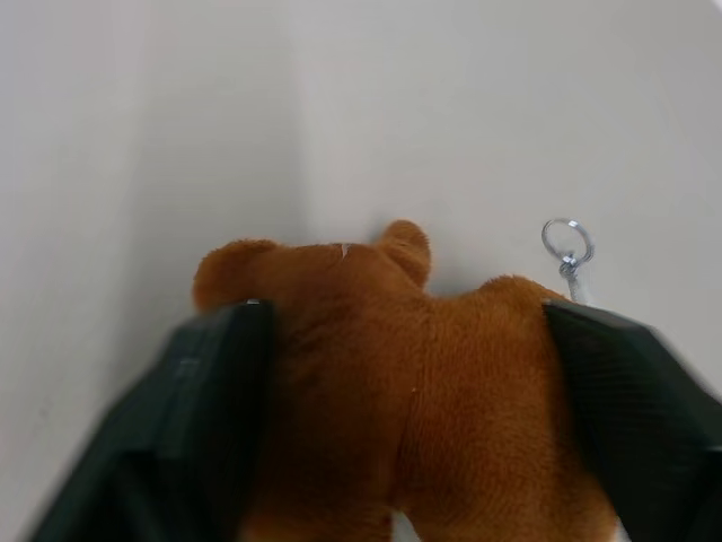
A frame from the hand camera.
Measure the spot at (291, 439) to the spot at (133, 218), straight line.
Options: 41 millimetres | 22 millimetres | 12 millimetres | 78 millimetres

78 millimetres

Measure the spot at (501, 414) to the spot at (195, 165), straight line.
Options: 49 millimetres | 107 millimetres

107 millimetres

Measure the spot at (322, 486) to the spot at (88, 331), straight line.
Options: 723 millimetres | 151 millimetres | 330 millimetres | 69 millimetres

69 millimetres

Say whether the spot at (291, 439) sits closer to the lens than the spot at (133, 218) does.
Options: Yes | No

Yes

